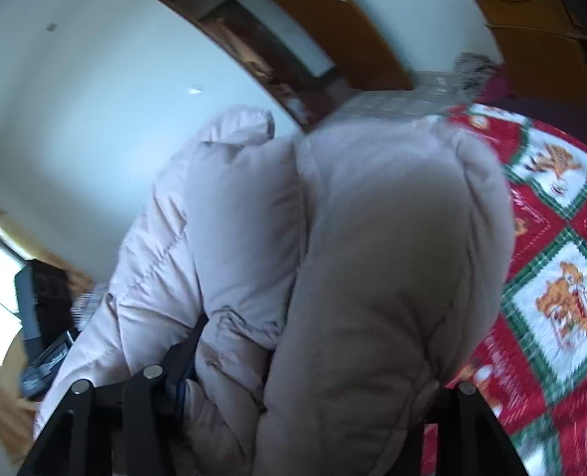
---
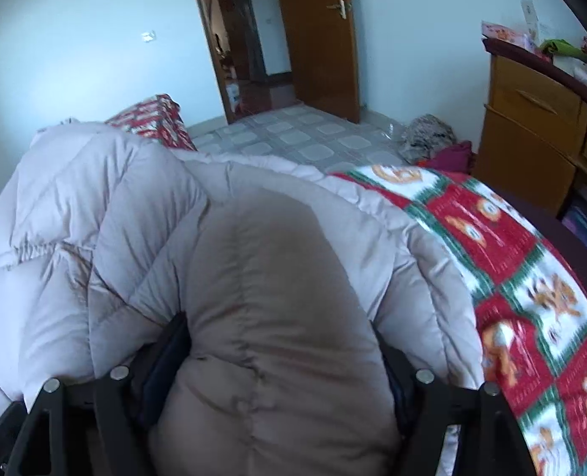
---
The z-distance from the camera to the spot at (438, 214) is 19 centimeters.
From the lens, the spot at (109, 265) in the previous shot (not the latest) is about 232 centimeters away.
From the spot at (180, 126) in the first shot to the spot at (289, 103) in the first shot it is 104 centimeters.
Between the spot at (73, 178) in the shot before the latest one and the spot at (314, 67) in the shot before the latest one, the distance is 342 centimeters.
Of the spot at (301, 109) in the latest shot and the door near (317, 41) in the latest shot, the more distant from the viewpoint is the spot at (301, 109) in the latest shot.
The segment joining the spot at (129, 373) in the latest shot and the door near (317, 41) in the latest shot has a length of 232 centimeters.
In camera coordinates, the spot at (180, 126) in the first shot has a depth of 199 centimeters.
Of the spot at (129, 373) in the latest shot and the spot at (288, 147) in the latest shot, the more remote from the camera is the spot at (288, 147) in the latest shot.
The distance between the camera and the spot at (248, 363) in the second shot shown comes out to 6 centimeters.
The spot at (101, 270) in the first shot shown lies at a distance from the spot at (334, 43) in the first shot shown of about 335 centimeters.
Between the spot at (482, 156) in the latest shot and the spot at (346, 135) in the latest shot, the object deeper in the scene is the spot at (346, 135) in the latest shot.
